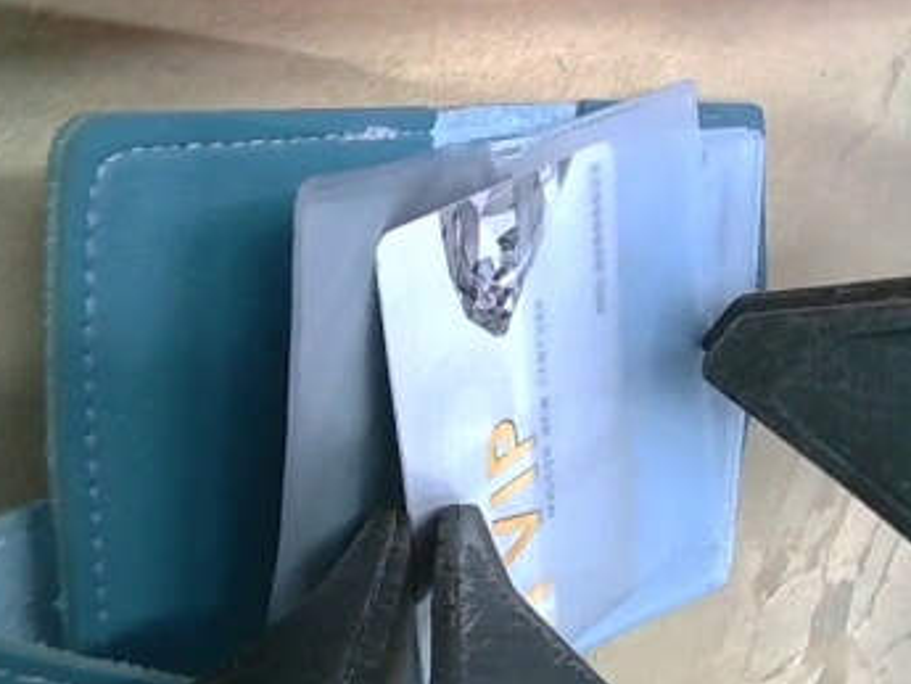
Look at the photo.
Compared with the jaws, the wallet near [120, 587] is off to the left.
